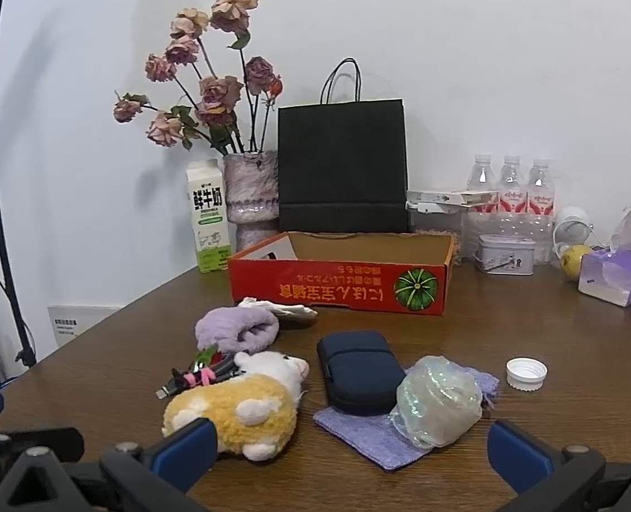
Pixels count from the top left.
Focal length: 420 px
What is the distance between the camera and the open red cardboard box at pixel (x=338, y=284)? The open red cardboard box at pixel (x=338, y=284) appears at a camera distance of 22.6 inches.
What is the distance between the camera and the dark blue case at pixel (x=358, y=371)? The dark blue case at pixel (x=358, y=371) appears at a camera distance of 13.6 inches.
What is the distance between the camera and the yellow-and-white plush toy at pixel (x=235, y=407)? The yellow-and-white plush toy at pixel (x=235, y=407) appears at a camera distance of 10.7 inches.
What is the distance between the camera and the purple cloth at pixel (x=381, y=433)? The purple cloth at pixel (x=381, y=433) appears at a camera distance of 11.6 inches.
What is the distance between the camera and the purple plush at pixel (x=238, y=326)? The purple plush at pixel (x=238, y=326) appears at a camera distance of 17.1 inches.
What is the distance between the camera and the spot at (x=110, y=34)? The spot at (x=110, y=34) appears at a camera distance of 38.6 inches.
